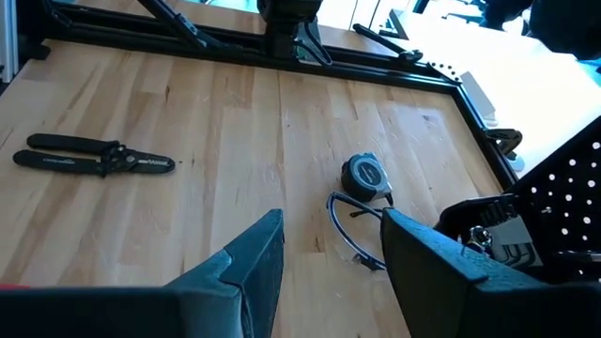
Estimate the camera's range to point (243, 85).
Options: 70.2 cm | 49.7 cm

49.7 cm

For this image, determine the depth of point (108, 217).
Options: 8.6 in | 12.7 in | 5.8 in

12.7 in

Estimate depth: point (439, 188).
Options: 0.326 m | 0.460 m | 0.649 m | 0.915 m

0.460 m

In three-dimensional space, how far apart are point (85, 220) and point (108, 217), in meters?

0.021 m

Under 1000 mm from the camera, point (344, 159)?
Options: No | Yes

Yes

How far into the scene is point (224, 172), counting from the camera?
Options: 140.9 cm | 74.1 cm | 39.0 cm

39.0 cm

